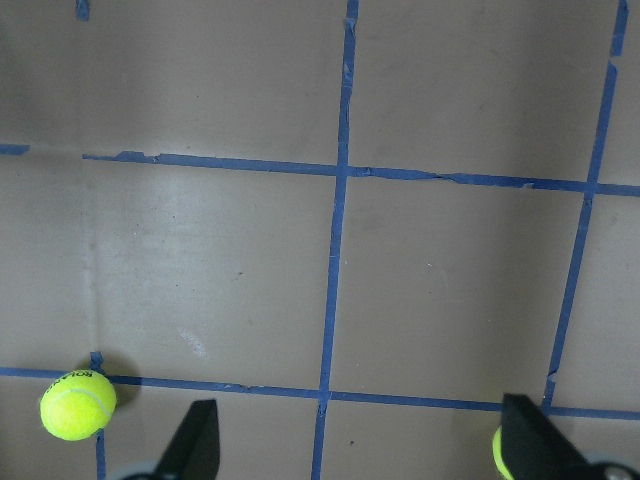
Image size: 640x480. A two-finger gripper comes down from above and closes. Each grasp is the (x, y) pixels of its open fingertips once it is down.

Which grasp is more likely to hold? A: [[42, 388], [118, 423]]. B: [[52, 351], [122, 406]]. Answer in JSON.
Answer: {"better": "A", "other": "slips"}

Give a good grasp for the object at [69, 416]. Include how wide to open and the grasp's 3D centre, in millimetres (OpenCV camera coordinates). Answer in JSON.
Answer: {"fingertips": [[48, 374], [116, 428]], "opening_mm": 88, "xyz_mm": [-242, 164, 469]}

